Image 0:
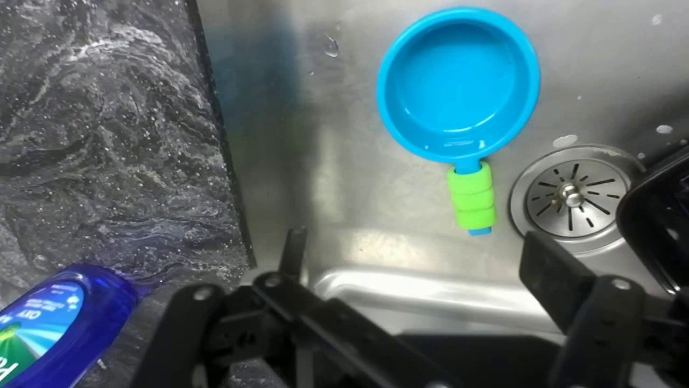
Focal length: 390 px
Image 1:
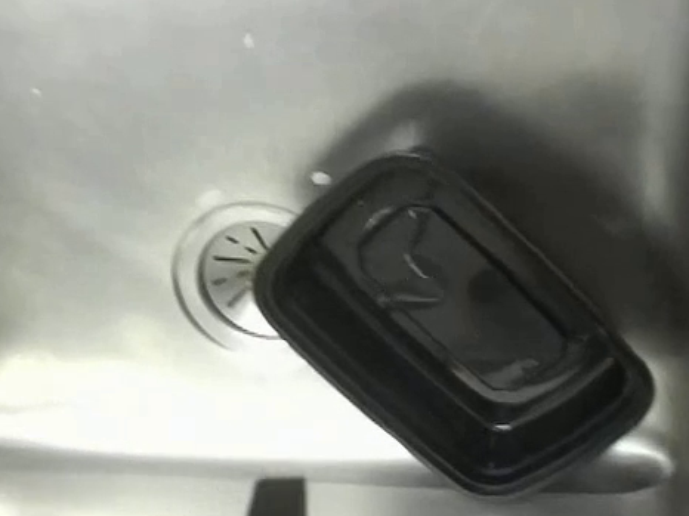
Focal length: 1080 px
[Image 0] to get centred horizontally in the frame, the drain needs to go left.
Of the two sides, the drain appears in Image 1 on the left.
